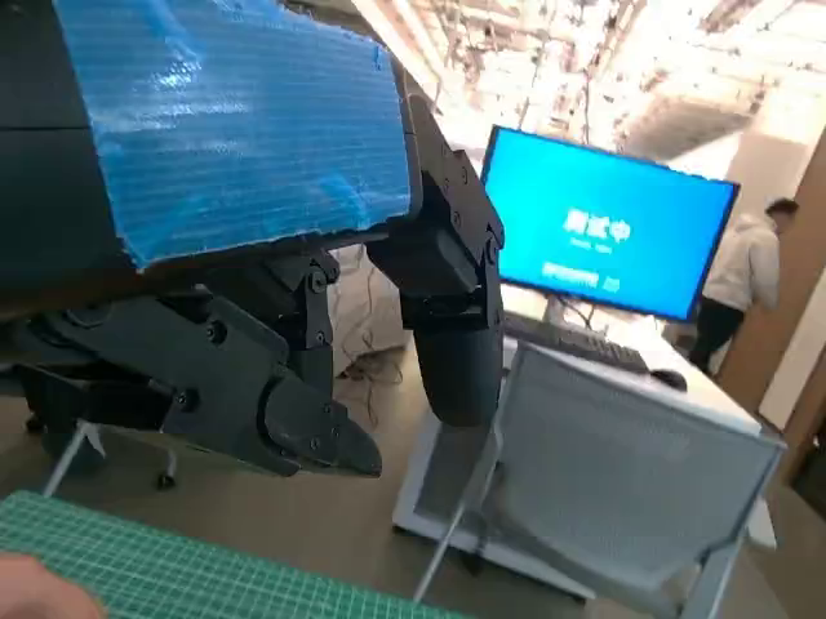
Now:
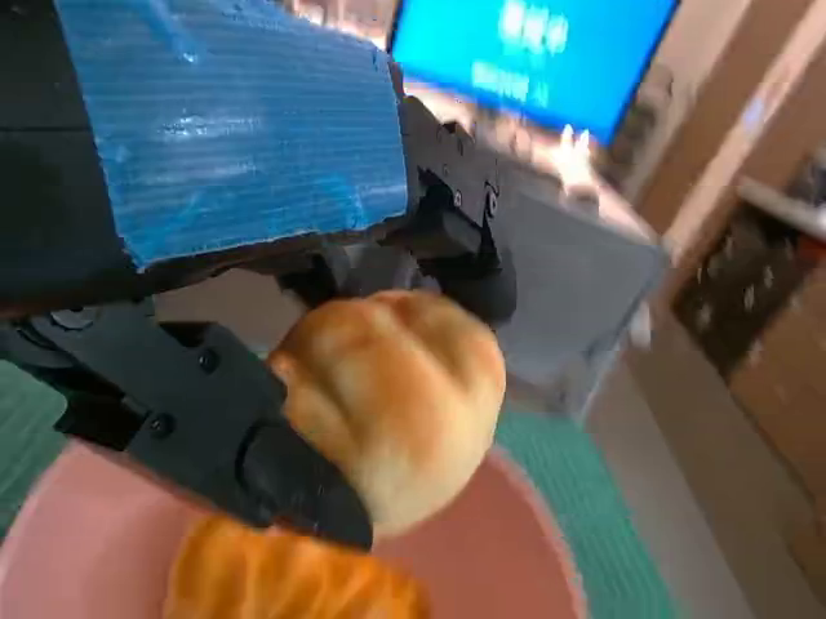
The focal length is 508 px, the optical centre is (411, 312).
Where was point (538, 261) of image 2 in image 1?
[629, 453]
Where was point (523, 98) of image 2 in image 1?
[593, 290]
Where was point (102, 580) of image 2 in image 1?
out of view
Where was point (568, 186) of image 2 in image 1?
[650, 368]
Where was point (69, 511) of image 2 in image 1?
out of view
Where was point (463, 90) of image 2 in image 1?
[535, 285]
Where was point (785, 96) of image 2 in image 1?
out of view
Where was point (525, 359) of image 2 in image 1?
[628, 563]
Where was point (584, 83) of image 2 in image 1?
[652, 271]
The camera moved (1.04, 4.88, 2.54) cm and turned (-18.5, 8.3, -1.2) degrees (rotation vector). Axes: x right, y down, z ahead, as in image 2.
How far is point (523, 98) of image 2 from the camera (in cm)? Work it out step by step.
Match in image 1: (593, 290)
Lens distortion: small
Without the rotation = (593, 290) rotated by (18.5, -8.3, 1.2) degrees = (524, 125)
Shift in y = 125 - 98 = 27 px
Pixels from centre = 125 - 312 = -187 px
Depth = (focal length * move down - pixels from centre * move ahead) / shift = (508 * 4.88 - (-187) * 2.54) / 27 = (2479.04 - (-474.98)) / 27 = 2954.02 / 27 = 109.4 cm
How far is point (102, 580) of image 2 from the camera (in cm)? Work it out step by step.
Match in image 1: out of view, so can't triangulate
Depth: about 18.2 cm
